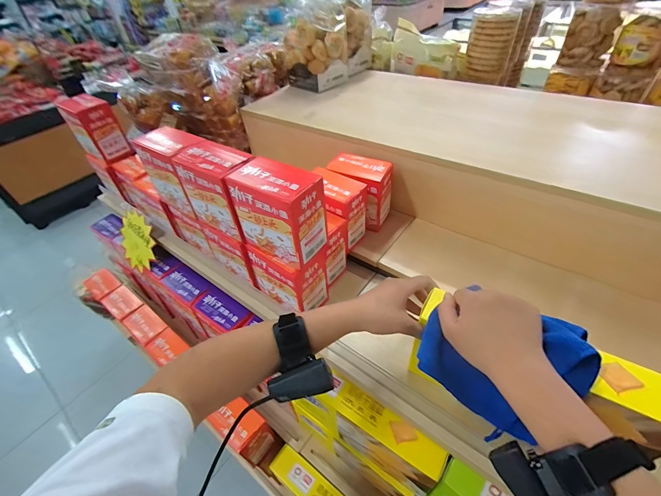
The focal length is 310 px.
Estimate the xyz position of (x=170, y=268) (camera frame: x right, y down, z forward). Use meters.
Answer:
(-0.390, 0.050, 0.762)

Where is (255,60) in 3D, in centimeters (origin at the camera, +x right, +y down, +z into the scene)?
(-20.8, -52.4, 87.4)

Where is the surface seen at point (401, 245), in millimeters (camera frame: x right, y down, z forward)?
(143, -5, 632)

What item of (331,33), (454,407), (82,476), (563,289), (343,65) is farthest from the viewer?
(343,65)

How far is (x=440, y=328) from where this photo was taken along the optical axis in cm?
35.3

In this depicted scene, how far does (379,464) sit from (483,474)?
0.167 metres

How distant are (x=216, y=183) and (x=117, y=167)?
562 mm

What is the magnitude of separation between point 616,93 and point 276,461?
4.155 feet

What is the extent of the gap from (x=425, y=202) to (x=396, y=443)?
45.4cm

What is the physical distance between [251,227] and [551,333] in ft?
1.319

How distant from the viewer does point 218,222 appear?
0.528 m

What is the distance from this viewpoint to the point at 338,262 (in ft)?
1.947

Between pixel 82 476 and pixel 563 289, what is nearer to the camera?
pixel 82 476

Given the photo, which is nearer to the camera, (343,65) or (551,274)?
(551,274)

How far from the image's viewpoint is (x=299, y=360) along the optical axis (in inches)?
14.17

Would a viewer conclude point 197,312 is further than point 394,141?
No

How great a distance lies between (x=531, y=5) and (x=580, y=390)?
1042 mm

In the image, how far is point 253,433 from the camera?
0.626 metres

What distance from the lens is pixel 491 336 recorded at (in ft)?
1.032

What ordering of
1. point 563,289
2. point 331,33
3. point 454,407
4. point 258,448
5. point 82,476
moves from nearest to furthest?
point 82,476
point 454,407
point 563,289
point 258,448
point 331,33

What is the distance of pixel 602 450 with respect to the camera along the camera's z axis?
0.239m

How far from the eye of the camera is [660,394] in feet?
1.000

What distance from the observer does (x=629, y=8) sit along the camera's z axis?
0.799 meters
